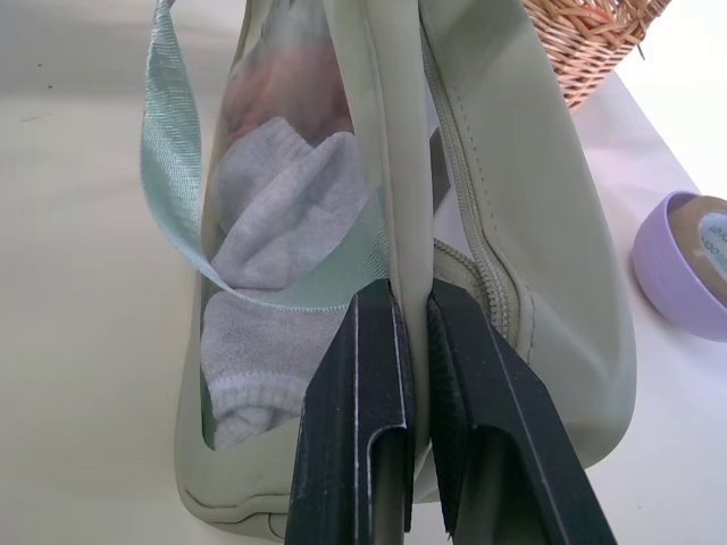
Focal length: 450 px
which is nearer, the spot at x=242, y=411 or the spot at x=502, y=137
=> spot at x=502, y=137
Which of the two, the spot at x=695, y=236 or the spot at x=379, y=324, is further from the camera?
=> spot at x=695, y=236
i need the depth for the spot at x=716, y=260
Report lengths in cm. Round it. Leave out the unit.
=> 36
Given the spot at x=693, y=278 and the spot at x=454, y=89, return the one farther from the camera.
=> spot at x=693, y=278
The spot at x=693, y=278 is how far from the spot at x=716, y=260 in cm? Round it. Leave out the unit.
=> 6
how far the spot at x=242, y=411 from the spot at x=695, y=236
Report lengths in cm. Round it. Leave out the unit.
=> 38
